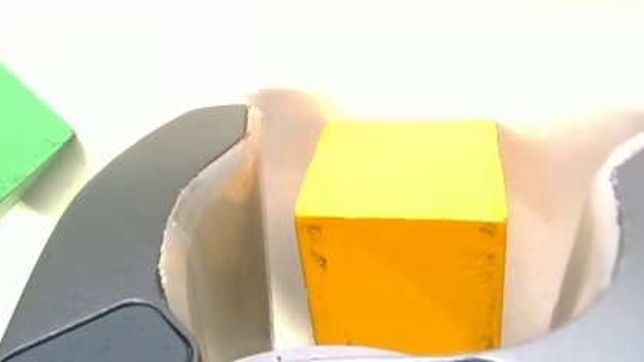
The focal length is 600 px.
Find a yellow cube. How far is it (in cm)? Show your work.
Position in the image: (400, 235)
Opposite edges: (297, 237), (505, 237)
Apparent size = 505 - 297 = 208 px
Actual size ≈ 3.9 cm
Distance = focal length · actual size / apparent size = 600 · 3.9 / 208 = 11.2 cm
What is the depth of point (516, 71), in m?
0.13
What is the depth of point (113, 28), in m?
0.16
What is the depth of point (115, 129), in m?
0.17
